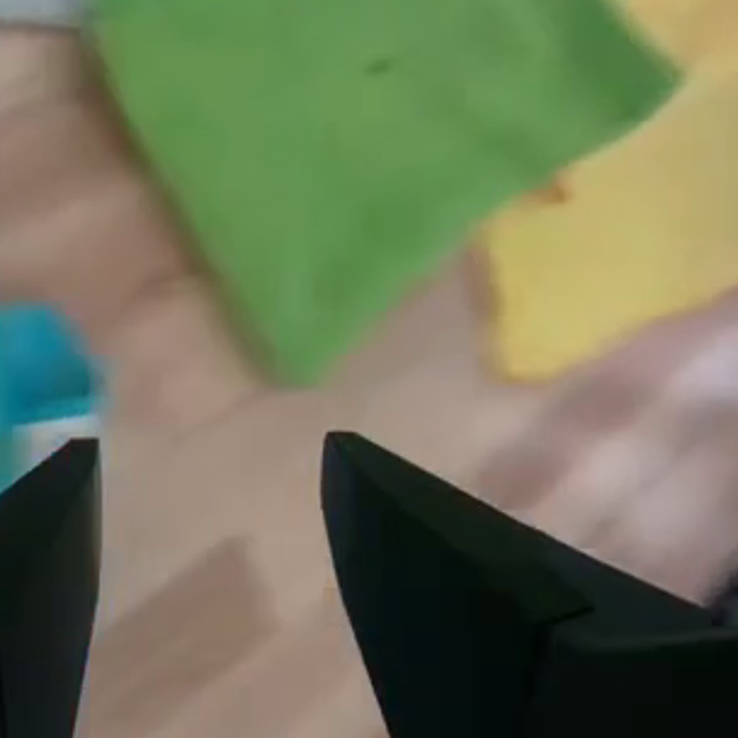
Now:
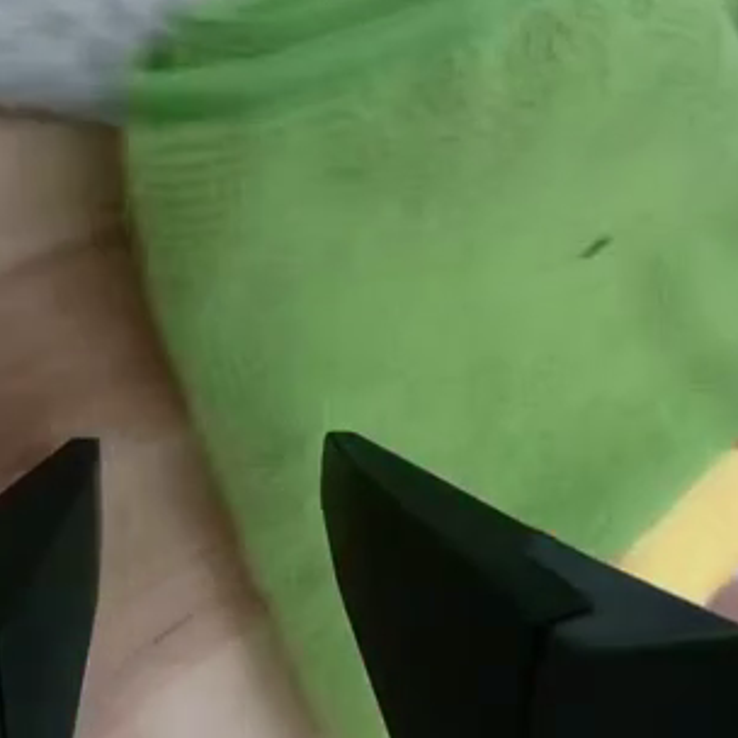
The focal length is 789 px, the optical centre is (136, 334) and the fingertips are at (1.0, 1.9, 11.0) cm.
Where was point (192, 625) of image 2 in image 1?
[169, 281]
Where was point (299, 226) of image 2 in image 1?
[177, 70]
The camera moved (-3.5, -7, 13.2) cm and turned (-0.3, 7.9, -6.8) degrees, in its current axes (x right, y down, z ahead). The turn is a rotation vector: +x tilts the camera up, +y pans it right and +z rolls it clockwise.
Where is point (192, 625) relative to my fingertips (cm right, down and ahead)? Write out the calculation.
Same point in image 1: (169, 281)
Lens distortion: small
With the camera's turn undone = (169, 281) rotated by (0.3, -7.9, 6.8) degrees = (67, 274)
Shift in y = 274 − 625 = -351 px
Pixels from centre = 274 − 334 = -60 px
Depth = (focal length × move down − pixels from centre × move ahead) ÷ shift = (789 × (-7) − (-60) × 13.2) ÷ (-351) = (-5523 − (-792)) ÷ (-351) = -4731 ÷ (-351) = 13.5 cm
Right of the camera = (x − centre x) × depth ÷ focal length = (192 − 136) × 13.5 ÷ 789 = 1.0 cm
Down from the camera = (y − centre y) × depth ÷ focal length = (625 − 334) × 13.5 ÷ 789 = 5.0 cm
Offset = (right, down, depth) − fingertips = (1.0, 5.0, 13.5) − (1.0, 1.9, 11.0) = (0.0, 3.1, 2.5) cm
Is that point where the fingertips would close? no
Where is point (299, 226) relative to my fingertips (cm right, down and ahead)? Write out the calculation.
Same point in image 1: (177, 70)
Lens distortion: small
With the camera's turn undone = (177, 70) rotated by (0.3, -7.9, 6.8) degrees = (100, 66)
Shift in x = 100 − 299 = -199 px
Pixels from centre = 100 − 136 = -36 px
Depth = (focal length × move right − pixels from centre × move ahead) ÷ shift = (789 × (-3.5) − (-36) × 13.2) ÷ (-199) = (-2761.5 − (-475.2)) ÷ (-199) = -2286.3 ÷ (-199) = 11.5 cm
Right of the camera = (x − centre x) × depth ÷ focal length = (299 − 136) × 11.5 ÷ 789 = 2.4 cm
Down from the camera = (y − centre y) × depth ÷ focal length = (226 − 334) × 11.5 ÷ 789 = -1.6 cm
Offset = (right, down, depth) − fingertips = (2.4, -1.6, 11.5) − (1.0, 1.9, 11.0) = (1.4, -3.5, 0.5) cm
Is that point where the fingertips would close? no
